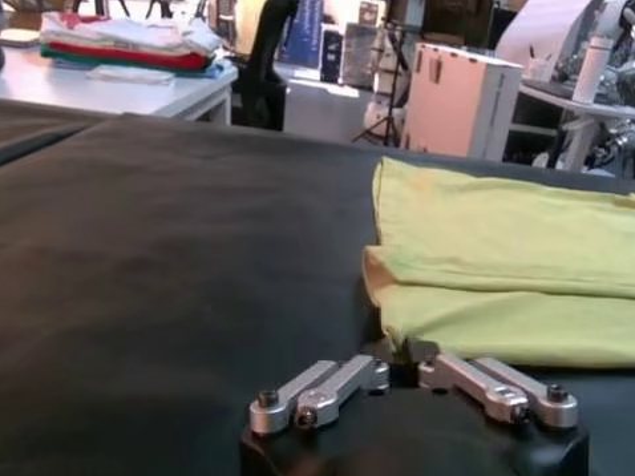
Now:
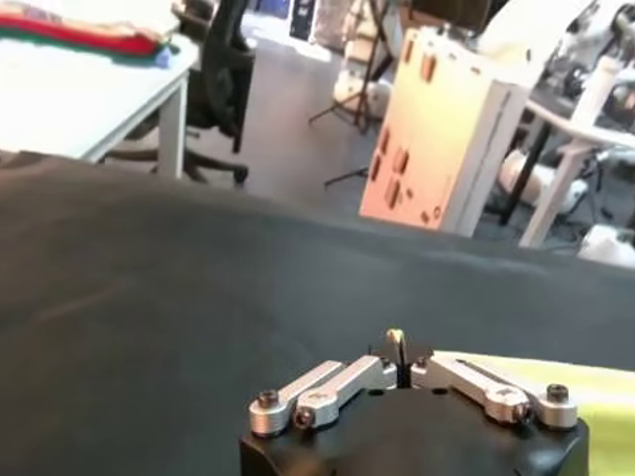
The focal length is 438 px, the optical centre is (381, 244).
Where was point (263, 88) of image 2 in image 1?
[299, 125]
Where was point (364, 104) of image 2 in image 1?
[391, 127]
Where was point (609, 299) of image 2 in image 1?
[562, 185]
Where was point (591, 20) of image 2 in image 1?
[599, 19]
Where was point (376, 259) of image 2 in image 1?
[369, 160]
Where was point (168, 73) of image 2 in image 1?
[215, 82]
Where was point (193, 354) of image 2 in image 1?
[240, 187]
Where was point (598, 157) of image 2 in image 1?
[618, 142]
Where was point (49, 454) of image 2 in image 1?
[164, 210]
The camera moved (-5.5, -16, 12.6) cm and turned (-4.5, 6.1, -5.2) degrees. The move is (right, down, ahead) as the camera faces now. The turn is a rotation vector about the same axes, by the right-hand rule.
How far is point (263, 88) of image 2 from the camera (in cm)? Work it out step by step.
Match in image 1: (299, 125)
Lens distortion: small
Corrected for the turn = (299, 125) rotated by (4.5, -6.1, 5.2) degrees = (260, 74)
Shift in y = 74 - 88 = -14 px
Pixels from centre = 74 - 244 = -170 px
Depth = (focal length · move down - pixels from centre · move ahead) / shift = (438 · (-16) - (-170) · 12.6) / (-14) = (-7008 - (-2142)) / (-14) = -4866 / (-14) = 347.6 cm
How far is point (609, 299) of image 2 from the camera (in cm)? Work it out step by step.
Match in image 1: (562, 185)
Lens distortion: small
Corrected for the turn = (562, 185) rotated by (4.5, -6.1, 5.2) degrees = (517, 167)
Shift in y = 167 - 299 = -132 px
Pixels from centre = 167 - 244 = -77 px
Depth = (focal length · move down - pixels from centre · move ahead) / shift = (438 · (-16) - (-77) · 12.6) / (-132) = (-7008 - (-970.2)) / (-132) = -6037.8 / (-132) = 45.7 cm
